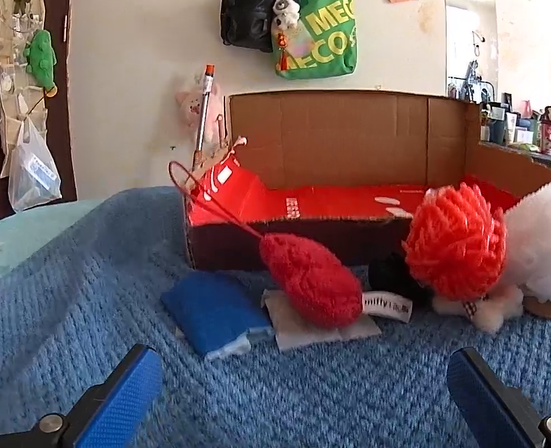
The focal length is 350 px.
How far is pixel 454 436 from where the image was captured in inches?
3.93

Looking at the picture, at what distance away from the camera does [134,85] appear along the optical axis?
133.8 centimetres

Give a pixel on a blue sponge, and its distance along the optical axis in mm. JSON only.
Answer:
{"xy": [217, 316], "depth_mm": 179}

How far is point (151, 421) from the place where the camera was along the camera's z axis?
11.7 centimetres

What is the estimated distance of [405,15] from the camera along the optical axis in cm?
124.3

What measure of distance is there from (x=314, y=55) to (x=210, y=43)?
1.453 feet

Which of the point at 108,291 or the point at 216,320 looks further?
the point at 108,291

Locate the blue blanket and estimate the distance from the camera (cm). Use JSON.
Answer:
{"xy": [305, 426], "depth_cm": 11.6}

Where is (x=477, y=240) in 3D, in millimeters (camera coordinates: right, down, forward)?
(97, 6, 147)

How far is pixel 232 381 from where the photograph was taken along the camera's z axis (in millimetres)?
143

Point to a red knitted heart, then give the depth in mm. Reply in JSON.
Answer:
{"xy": [311, 282], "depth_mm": 170}

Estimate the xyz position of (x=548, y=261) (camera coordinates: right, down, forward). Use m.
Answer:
(0.149, 0.018, 0.147)

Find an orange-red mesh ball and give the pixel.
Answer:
(455, 243)

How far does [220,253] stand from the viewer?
0.241 meters

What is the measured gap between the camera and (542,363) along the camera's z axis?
0.418ft

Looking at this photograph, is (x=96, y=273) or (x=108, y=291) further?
(x=96, y=273)

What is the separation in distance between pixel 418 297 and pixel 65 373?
0.197m

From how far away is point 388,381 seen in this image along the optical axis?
0.136 metres

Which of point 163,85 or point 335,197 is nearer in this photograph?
point 335,197

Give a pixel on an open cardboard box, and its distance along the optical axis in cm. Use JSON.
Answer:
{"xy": [351, 143], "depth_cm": 46.3}

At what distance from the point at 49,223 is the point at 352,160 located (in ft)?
1.439

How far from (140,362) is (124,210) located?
355 millimetres
